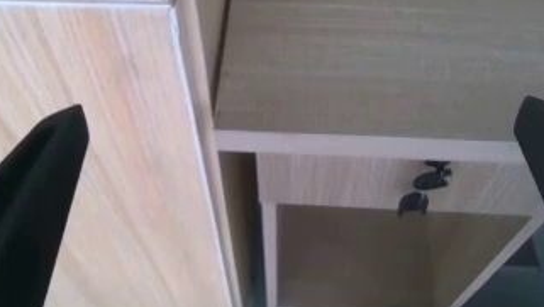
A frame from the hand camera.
The surface at <288, 87> sits 41.0 centimeters from the camera.
Between the surface at <126, 260> and the surface at <497, 187>, the one closer to the camera is the surface at <497, 187>.
The picture puts the surface at <260, 72> at a depth of 41.7 centimeters.
The distance from the surface at <427, 134> to the surface at <497, 187> is 12.1 centimeters.
Comparing the surface at <427, 134> and the surface at <134, 223>, the more distant object is the surface at <134, 223>.
By my estimate, the surface at <394, 156> is 40.1 centimeters from the camera.
